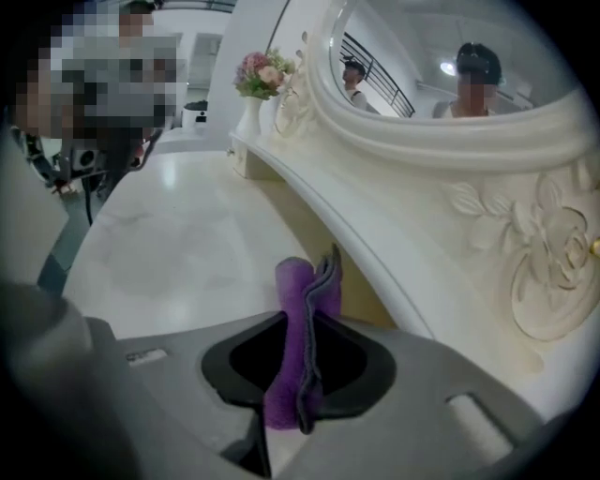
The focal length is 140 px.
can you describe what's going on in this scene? a gripper is holding a rolled or folded purple cloth with a dark grey edge over a glossy white tabletop. behind it is an ornate cream dresser with carved flowers and a mirror showing people's reflections. a vase of pink flowers stands toward the back, and a pixelated figure is at the upper left.
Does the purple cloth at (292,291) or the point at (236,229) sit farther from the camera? the point at (236,229)
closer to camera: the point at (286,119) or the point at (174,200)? the point at (174,200)
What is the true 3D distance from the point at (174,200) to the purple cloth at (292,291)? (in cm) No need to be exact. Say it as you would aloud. twenty-five centimetres
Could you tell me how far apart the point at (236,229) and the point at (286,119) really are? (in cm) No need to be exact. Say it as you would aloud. thirty-two centimetres
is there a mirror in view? yes, there is
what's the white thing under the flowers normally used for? holding flowers
